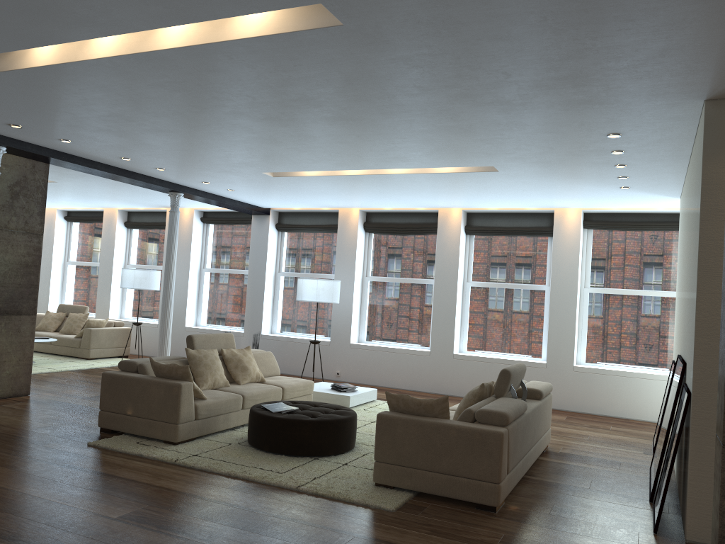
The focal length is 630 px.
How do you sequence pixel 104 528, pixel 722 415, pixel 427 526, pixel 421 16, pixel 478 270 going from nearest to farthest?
pixel 722 415, pixel 421 16, pixel 104 528, pixel 427 526, pixel 478 270

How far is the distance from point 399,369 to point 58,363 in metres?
5.79

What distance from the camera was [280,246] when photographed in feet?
39.3

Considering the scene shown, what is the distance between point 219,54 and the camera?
13.4 ft

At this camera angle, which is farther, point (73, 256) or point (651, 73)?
point (73, 256)

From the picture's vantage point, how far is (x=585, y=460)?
6294mm

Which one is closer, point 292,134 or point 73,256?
point 292,134

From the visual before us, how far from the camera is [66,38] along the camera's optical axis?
13.0 ft

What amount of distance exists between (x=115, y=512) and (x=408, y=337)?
23.4ft

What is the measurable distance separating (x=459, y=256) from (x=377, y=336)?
2.10 metres

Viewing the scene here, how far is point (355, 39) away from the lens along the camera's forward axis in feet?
12.1

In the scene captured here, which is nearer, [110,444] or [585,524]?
[585,524]

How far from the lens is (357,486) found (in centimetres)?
490

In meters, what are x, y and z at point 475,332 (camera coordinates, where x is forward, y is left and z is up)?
(10.29, -1.85, -0.99)

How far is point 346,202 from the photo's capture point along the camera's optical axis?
10.1 metres

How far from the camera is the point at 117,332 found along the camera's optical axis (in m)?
12.0

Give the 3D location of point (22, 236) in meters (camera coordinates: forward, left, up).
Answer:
(7.61, 4.12, 0.42)

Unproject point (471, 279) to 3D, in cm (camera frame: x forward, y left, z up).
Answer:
(1040, -181, -12)

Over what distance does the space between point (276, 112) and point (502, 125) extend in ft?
6.23

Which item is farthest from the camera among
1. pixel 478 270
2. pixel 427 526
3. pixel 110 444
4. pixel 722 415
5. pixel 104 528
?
pixel 478 270

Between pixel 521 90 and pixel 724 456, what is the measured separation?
2.80 metres

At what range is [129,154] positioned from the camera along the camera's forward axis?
744 cm

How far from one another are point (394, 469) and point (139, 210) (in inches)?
396
